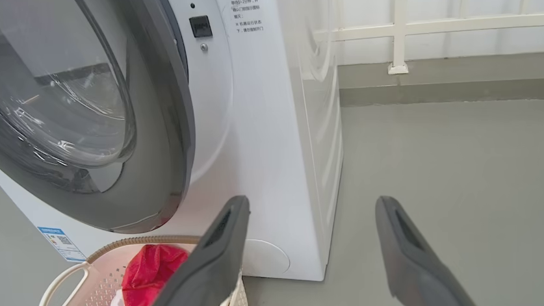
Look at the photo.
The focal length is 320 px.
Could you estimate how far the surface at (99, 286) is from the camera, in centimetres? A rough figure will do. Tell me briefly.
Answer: Depth: 57 centimetres.
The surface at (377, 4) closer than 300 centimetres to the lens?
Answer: yep
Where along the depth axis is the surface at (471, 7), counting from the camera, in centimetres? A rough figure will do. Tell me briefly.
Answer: 107 centimetres from the camera.
